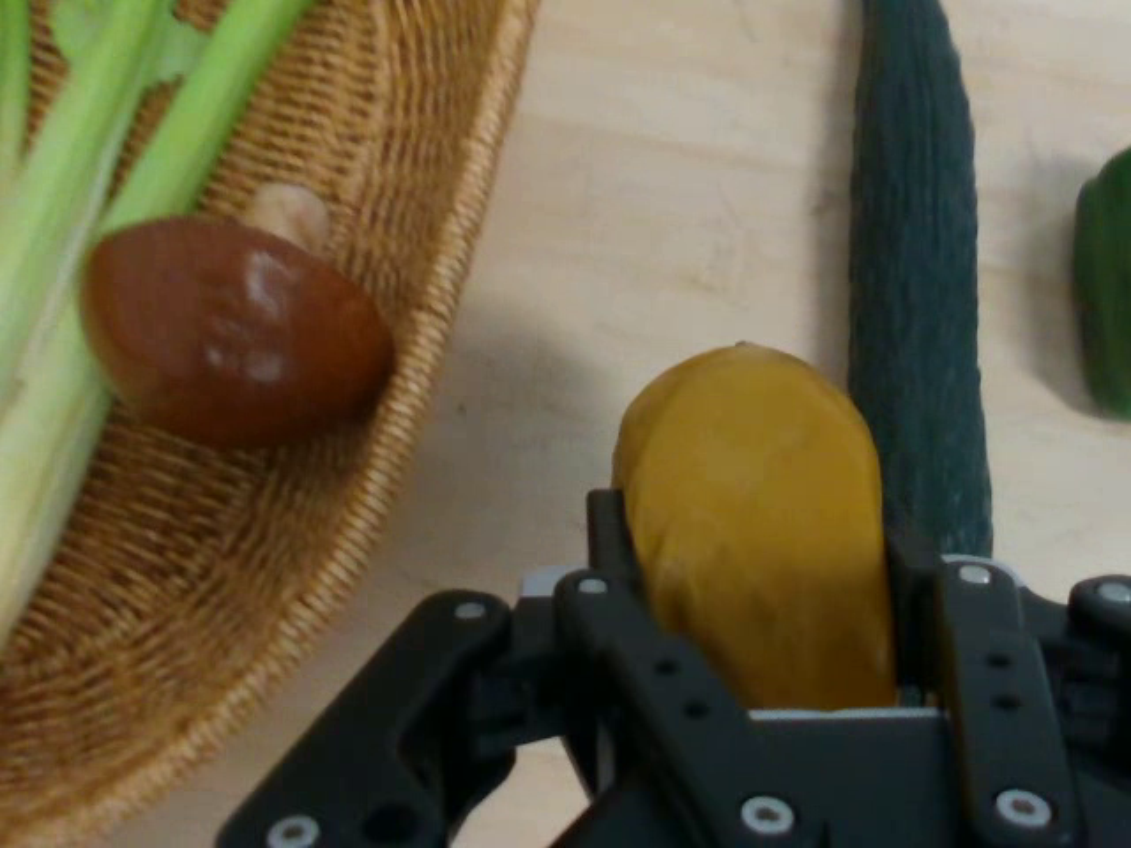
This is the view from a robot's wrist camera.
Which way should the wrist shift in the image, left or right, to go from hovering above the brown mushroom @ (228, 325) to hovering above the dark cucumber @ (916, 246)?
right

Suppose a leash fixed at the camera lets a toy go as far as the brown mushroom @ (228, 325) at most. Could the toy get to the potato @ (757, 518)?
yes

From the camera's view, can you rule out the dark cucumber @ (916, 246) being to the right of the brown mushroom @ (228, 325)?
no

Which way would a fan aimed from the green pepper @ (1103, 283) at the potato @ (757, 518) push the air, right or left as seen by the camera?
left

